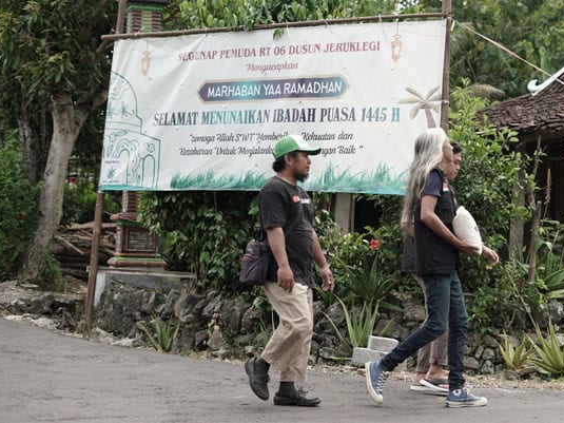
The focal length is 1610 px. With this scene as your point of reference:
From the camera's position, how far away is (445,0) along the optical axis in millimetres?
13928

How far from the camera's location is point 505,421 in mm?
9681

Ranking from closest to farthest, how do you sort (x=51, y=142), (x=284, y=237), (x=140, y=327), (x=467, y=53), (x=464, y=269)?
1. (x=284, y=237)
2. (x=464, y=269)
3. (x=140, y=327)
4. (x=51, y=142)
5. (x=467, y=53)

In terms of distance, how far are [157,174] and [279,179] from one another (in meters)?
6.12

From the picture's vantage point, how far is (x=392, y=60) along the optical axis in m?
14.4

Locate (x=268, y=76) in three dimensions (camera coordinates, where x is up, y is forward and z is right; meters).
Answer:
(1.29, 15.41, -0.13)

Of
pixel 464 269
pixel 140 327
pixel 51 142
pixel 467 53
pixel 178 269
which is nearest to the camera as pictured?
pixel 464 269

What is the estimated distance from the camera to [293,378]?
34.2 feet

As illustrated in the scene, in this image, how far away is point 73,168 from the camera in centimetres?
3706

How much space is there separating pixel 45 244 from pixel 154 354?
428 inches

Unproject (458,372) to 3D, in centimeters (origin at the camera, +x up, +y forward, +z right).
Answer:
(-105, 1048, 114)

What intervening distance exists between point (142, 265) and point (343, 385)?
9.67 m

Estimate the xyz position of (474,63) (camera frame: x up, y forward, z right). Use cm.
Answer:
(380, 4150, 497)

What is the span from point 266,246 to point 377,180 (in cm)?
411

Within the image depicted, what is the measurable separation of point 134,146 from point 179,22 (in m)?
8.67

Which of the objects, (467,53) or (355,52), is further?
(467,53)

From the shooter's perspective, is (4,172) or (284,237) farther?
(4,172)

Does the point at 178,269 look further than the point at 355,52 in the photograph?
Yes

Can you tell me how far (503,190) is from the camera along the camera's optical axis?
574 inches

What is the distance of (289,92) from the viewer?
598 inches

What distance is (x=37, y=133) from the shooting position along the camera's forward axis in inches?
1093

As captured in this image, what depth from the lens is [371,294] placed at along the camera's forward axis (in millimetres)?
14543

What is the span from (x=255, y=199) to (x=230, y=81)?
47.1 inches
